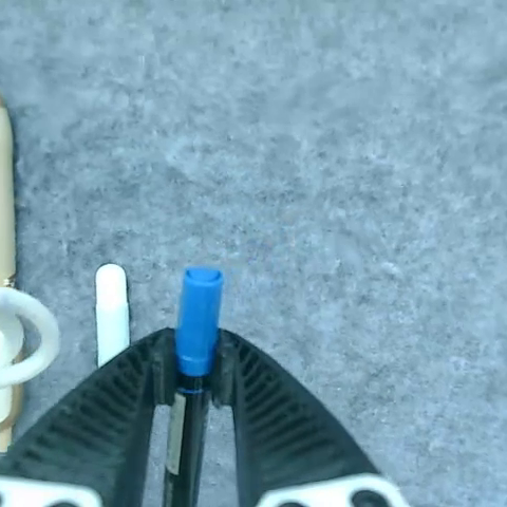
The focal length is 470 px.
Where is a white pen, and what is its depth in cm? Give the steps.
Location: (112, 306)
Endpoints: (96, 315), (129, 314)
Span in the image = sqrt((129 - 96)^2 + (315 - 314)^2) = 33 px
Real span ≈ 1.2 cm
Depth = focal length * real span / span in the image = 470 * 1.2 / 33 = 17.1 cm
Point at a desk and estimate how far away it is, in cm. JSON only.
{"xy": [379, 158], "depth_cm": 16.7}
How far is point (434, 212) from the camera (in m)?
0.168
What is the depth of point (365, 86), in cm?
16.4
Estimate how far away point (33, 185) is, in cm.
18.5
